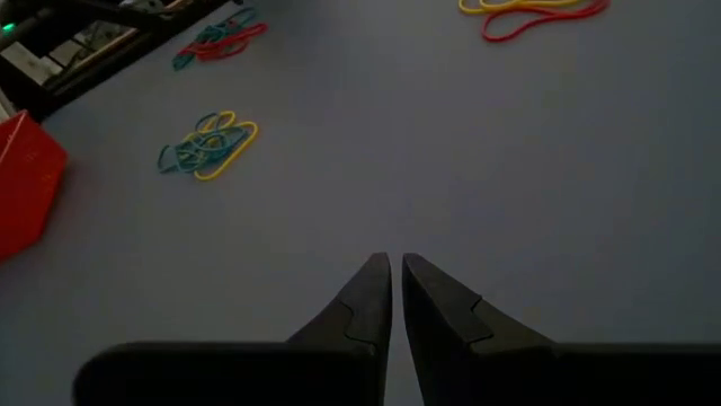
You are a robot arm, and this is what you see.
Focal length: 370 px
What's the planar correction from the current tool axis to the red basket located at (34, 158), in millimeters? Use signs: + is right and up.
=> -347, -29
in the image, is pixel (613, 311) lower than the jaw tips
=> yes
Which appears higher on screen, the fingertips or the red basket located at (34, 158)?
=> the red basket located at (34, 158)
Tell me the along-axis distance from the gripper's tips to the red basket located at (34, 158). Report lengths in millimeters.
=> 267
